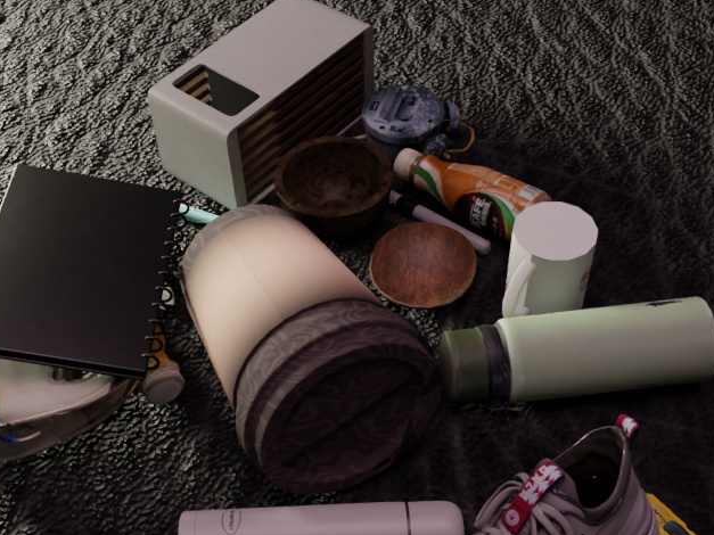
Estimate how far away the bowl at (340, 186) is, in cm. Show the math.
Edges: (274, 184), (392, 184)
Physical span ~ 12.2 cm
Span in pixels = 392 - 274 = 118 px
Focal length ~ 1040 px
Distance = focal length * physical span / span in pixels = 1040 * 12.2 / 118 = 107.5 cm
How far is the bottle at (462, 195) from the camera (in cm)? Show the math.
Edges: (394, 160), (520, 213)
Physical span ~ 13.9 cm
Span in pixels = sqrt((520 - 394)**2 + (213 - 160)**2) = 137 px
Distance = focal length * physical span / span in pixels = 1040 * 13.9 / 137 = 105.5 cm
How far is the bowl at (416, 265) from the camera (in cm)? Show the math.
Edges: (368, 265), (477, 265)
Physical span ~ 10.6 cm
Span in pixels = 477 - 368 = 109 px
Distance = focal length * physical span / span in pixels = 1040 * 10.6 / 109 = 101.1 cm
